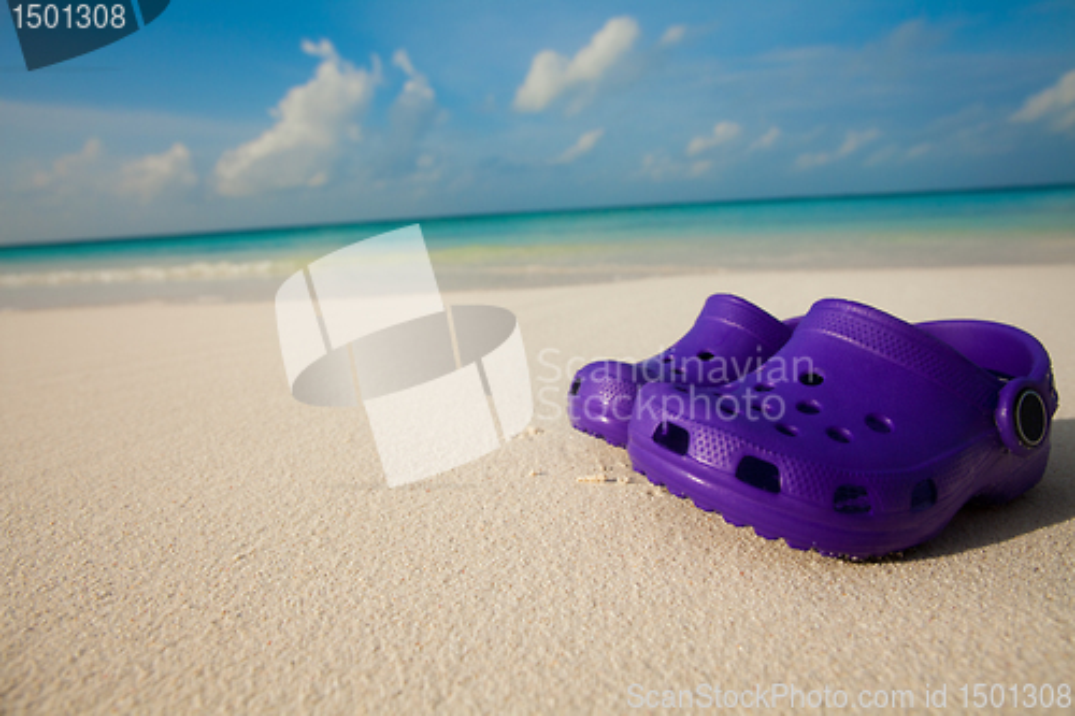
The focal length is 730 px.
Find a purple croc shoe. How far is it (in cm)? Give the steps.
Location: (858, 428)
Opposite edges: (635, 463), (1056, 403)
Apparent size = √((1056 − 635)² + (463 − 403)²) = 425 px
Actual size ≈ 15.5 cm
Depth = focal length × actual size ÷ apparent size = 730 × 15.5 ÷ 425 = 26.6 cm
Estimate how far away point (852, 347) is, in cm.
28.5
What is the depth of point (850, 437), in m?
0.26
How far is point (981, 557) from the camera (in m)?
0.27
